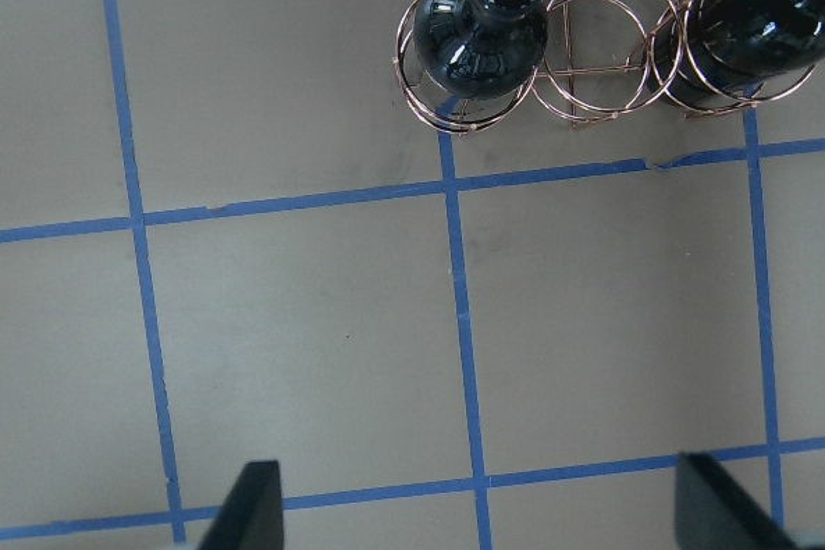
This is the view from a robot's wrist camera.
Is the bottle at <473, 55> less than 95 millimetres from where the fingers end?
no
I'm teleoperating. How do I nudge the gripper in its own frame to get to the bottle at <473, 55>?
11 millimetres to the right; 127 millimetres up; 173 millimetres forward
